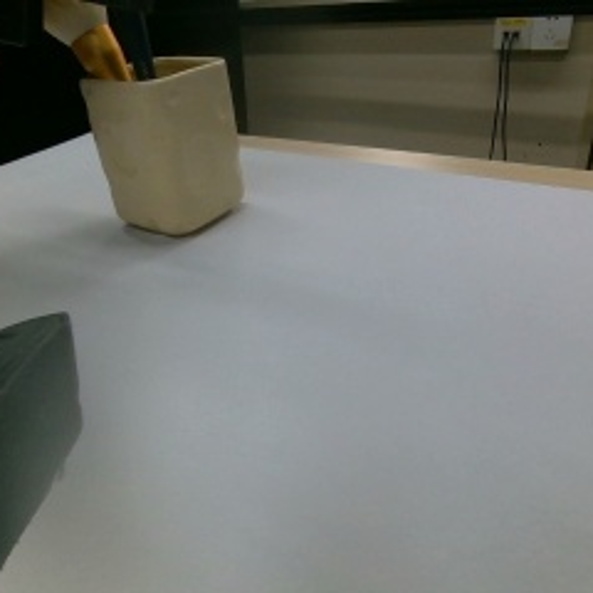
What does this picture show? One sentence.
A cream, square-sided cup holding a couple of long items stands on a white tabletop, with a wall outlet in the background.
I need the width of the cup at pixel (164, 139).
9.8 cm
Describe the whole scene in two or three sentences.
A mostly empty white table has a cream-coloured holder near its far left side, with an orange-brown item and a dark one sticking out of it. A dark grey piece, likely part of the gripper, comes in from the left edge. Behind the table is a beige wall with a power outlet and two dark cables hanging down.
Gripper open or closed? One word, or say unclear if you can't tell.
Unclear
So how far away from us is the cup at pixel (164, 139) in this picture?
34.4 cm
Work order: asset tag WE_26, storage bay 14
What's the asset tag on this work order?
WE_26
